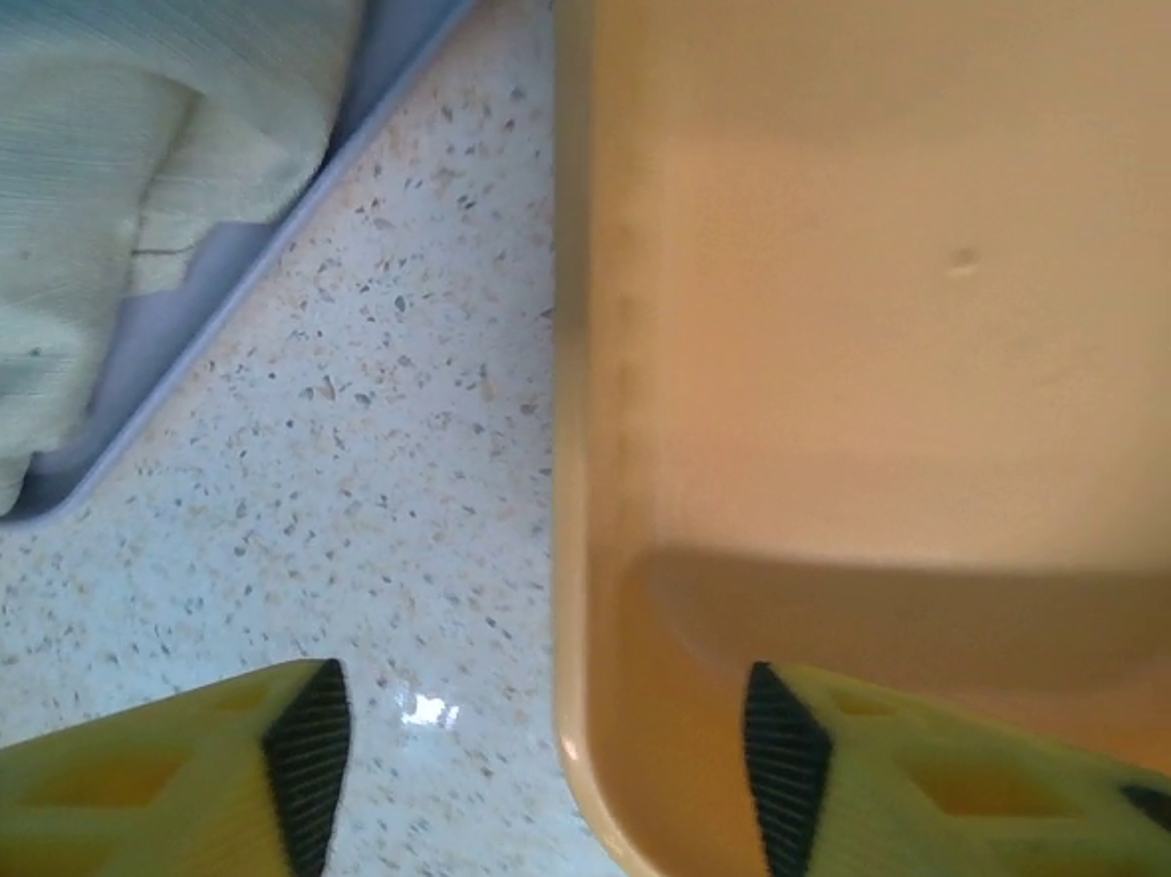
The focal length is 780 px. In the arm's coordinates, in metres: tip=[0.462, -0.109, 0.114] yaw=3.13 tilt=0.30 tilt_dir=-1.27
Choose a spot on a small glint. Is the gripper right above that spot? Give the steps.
Small glint: at (421, 707)
Going straight down, the gripper lands at: (566, 589)
Error right in the picture ≈ -0.044 m
Error up in the picture ≈ -0.066 m
Picture right, in the arm's axes = (cos(yaw), sin(yaw)) = (cos(3.13), sin(3.13)) = (-1.000, 0.012)
Picture up, in the arm's axes = (-sin(yaw), cos(yaw)) = (-0.012, -1.000)
Move = error right × picture right + error up × picture up = -0.044 × (-1.000, 0.012) + (-0.066) × (-0.012, -1.000) = (0.045, 0.065) m
New position = tip + move = (0.462, -0.109) + (0.045, 0.065) = (0.507, -0.044) m
Length of the move = √(0.045² + 0.065²) = 0.079 m
Lined up (within 0.02 m)? 0.079 ≥ 0.02, so no
